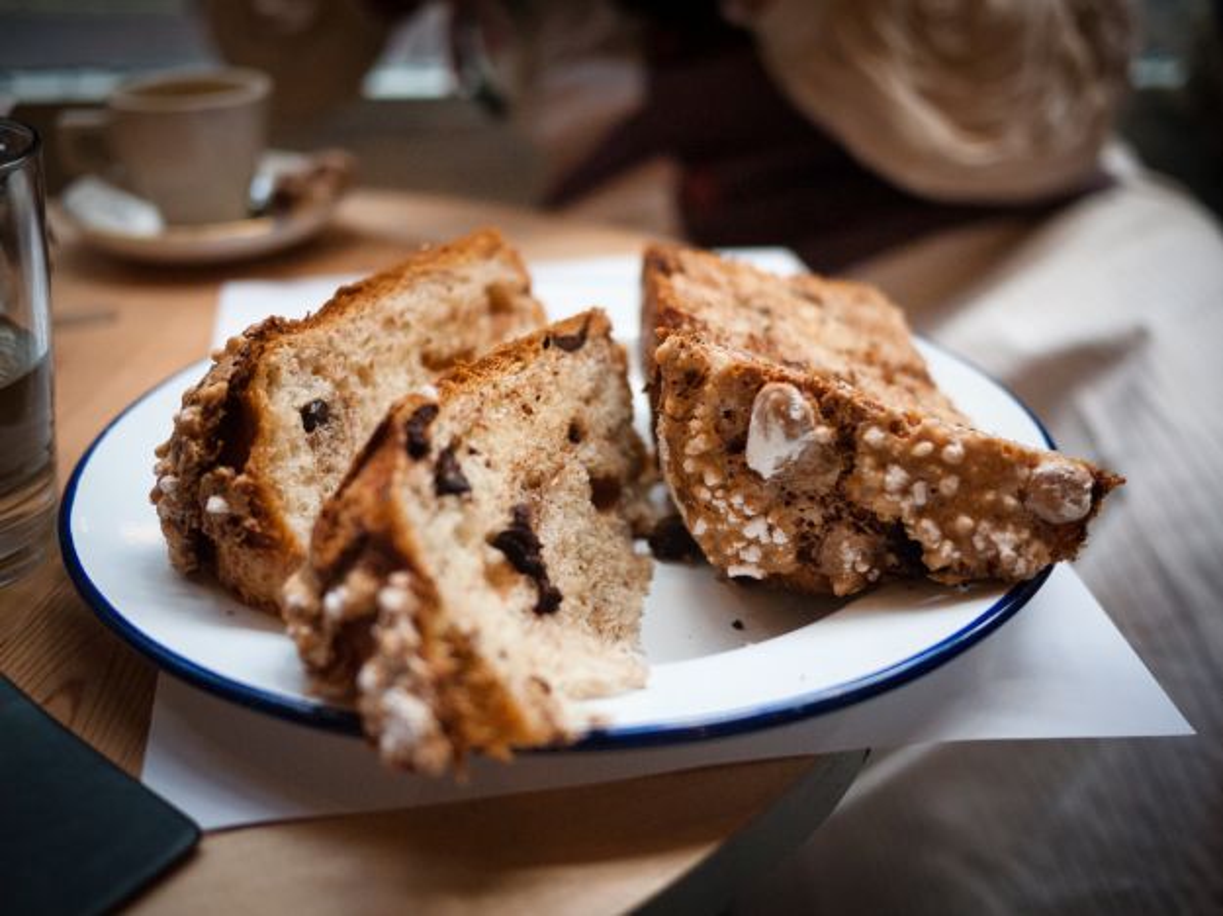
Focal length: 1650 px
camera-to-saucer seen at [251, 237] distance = 71 centimetres
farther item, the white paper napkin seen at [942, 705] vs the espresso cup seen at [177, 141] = the espresso cup
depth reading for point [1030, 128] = 80 centimetres
